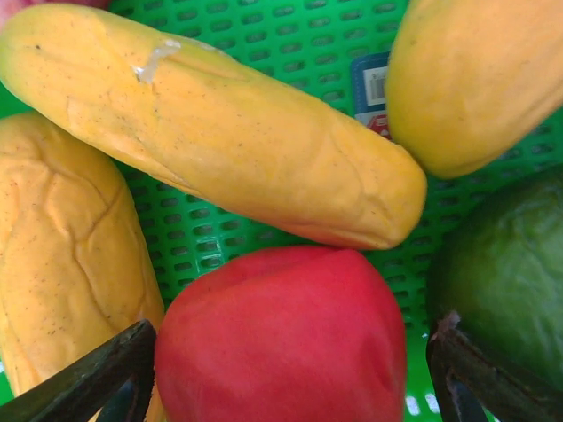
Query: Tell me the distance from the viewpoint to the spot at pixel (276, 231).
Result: ~5.4in
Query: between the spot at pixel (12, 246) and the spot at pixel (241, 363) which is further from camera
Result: the spot at pixel (12, 246)
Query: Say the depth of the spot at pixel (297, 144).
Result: ~3.5in
